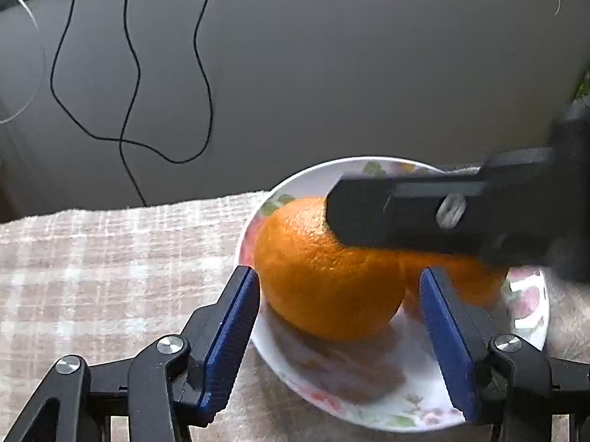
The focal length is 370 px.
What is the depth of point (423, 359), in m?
0.18
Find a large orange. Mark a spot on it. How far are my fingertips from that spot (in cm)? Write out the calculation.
Where the fingertips would meet: at (341, 274), depth ≈ 13.1 cm
Large orange: at (330, 289), depth ≈ 14.2 cm
Forward = object depth - fingertip depth = 14.2 - 13.1 = 1.1 cm
Right of the fingertips ≈ -0.5 cm
Down from the fingertips ≈ 0.9 cm
Straight-line distance = √(forward² + right² + down²) = √(1.1² + (-0.5)² + 0.9²) = 1.5 cm
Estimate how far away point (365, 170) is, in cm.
25.1
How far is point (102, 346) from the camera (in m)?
0.16
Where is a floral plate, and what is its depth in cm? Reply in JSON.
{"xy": [383, 381], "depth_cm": 15.7}
